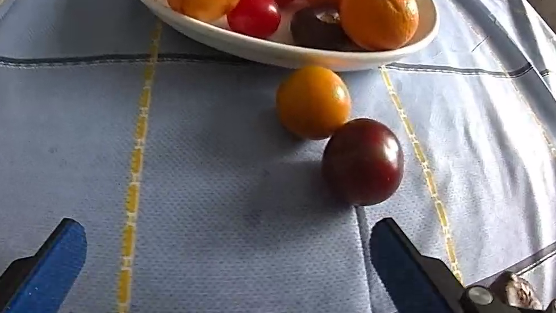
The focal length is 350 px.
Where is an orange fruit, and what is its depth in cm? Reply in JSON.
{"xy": [312, 98], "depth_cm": 16.2}
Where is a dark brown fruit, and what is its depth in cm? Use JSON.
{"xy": [363, 157], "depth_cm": 14.2}
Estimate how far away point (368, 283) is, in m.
0.14
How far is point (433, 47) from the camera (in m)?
0.26
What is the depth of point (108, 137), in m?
0.18
